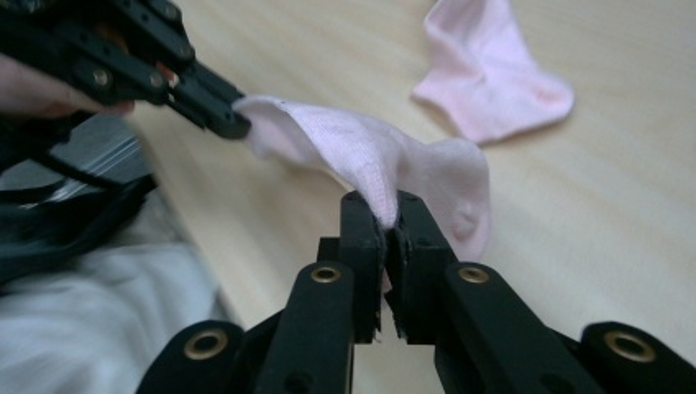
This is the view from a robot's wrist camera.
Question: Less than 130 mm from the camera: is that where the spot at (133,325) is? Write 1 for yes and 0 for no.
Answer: 0

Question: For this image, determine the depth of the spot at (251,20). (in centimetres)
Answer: 35.8 cm

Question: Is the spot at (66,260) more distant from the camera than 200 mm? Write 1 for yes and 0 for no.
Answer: 1

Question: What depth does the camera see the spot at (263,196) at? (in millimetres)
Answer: 238 mm

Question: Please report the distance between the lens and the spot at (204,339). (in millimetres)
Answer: 59 mm

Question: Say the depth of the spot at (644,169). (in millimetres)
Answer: 190 mm

